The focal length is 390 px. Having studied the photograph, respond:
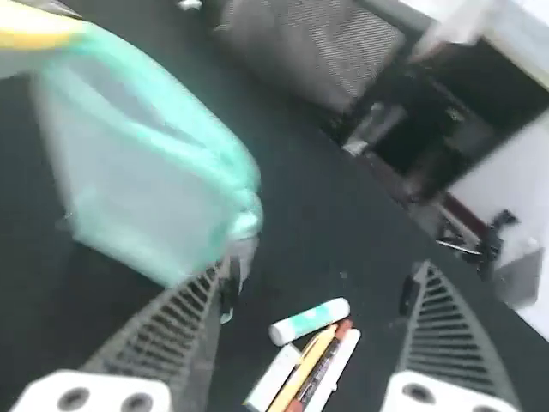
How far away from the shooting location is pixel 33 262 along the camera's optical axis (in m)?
0.305

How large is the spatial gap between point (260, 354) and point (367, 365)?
0.342 feet

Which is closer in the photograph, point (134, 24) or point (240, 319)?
point (240, 319)

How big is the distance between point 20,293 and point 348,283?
28.8 centimetres

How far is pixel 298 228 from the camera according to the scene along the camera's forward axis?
41.5 cm

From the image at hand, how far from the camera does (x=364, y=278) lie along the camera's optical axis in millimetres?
412

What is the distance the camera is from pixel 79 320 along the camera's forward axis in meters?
0.296

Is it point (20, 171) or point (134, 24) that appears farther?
point (134, 24)

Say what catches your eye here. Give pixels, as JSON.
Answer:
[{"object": "stationery", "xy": [313, 361]}]

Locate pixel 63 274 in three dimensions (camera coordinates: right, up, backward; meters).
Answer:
(-0.174, -0.054, -0.310)

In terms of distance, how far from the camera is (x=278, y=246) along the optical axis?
1.296ft

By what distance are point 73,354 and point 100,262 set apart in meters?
0.075

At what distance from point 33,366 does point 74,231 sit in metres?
0.107

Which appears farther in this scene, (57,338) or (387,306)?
(387,306)

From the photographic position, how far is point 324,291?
38.8 centimetres

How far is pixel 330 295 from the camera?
388 mm

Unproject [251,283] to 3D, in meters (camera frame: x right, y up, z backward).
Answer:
(-0.029, -0.073, -0.366)

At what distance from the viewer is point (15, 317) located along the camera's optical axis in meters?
0.281
